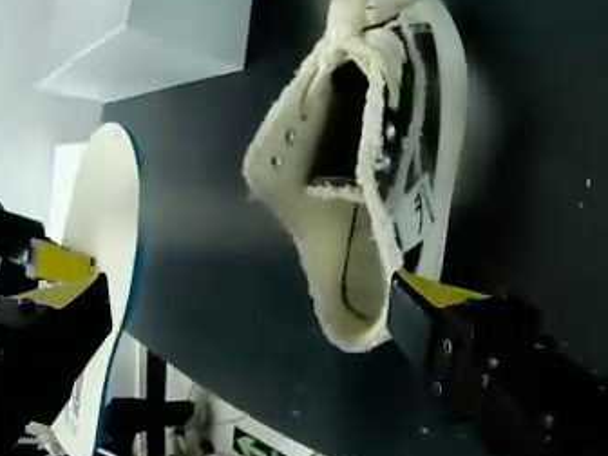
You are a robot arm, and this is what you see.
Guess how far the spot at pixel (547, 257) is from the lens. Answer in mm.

It's 205 millimeters away.

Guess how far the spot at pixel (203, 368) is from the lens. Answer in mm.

It's 409 millimeters away.

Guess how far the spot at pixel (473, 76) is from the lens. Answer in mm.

It's 230 millimeters away.

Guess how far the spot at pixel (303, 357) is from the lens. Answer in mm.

It's 322 millimeters away.

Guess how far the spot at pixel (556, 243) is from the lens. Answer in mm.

It's 201 millimeters away.

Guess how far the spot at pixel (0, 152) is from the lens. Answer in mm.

It's 1067 millimeters away.

